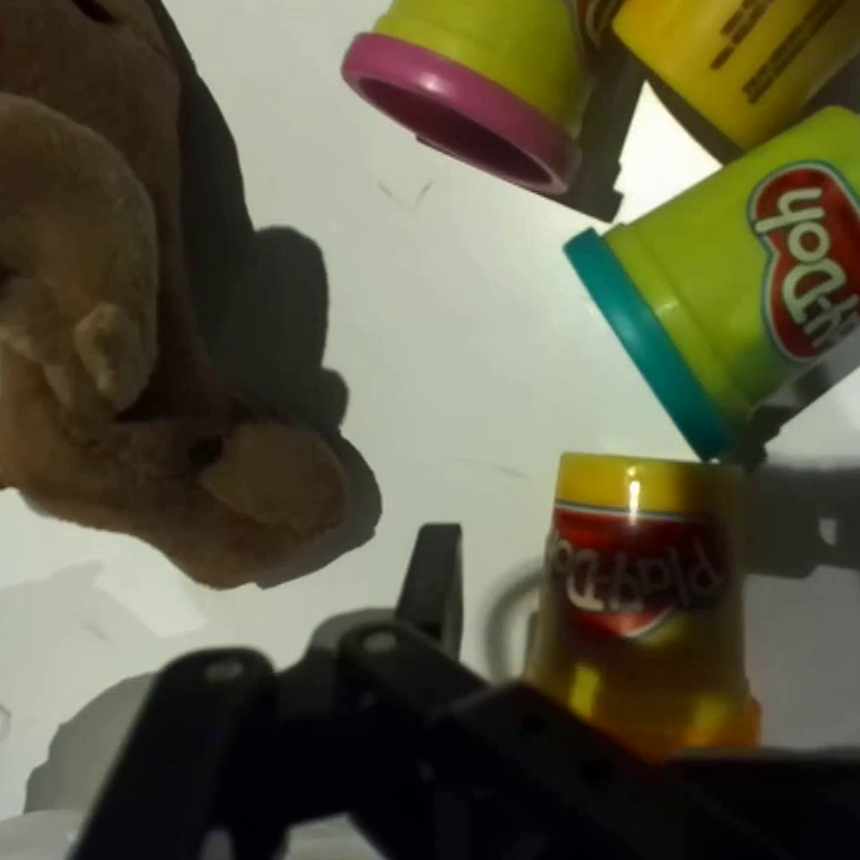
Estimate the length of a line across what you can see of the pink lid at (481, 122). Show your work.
Actual size: about 4.8 cm
Edges: (346, 55), (576, 170)
Size in pixels = sqrt((576 - 346)^2 + (170 - 55)^2) = 257 px
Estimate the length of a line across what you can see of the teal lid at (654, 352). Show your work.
Actual size: about 4.8 cm
Edges: (575, 236), (722, 453)
Size in pixels = sqrt((722 - 575)^2 + (453 - 236)^2) = 262 px
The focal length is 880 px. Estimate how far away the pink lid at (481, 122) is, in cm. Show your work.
Distance = focal length * actual size / size in pixels = 880 * 4.8 / 257 = 16.4 cm
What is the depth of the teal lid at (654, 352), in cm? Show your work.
Distance = focal length * actual size / size in pixels = 880 * 4.8 / 262 = 16.1 cm
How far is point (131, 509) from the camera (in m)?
0.18
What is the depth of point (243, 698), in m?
0.10
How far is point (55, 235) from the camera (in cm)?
15.7
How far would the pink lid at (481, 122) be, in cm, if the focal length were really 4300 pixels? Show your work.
Distance = focal length * actual size / size in pixels = 4300 * 4.8 / 257 = 80.3 cm
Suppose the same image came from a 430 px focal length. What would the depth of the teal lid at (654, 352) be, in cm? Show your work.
Distance = focal length * actual size / size in pixels = 430 * 4.8 / 262 = 7.9 cm
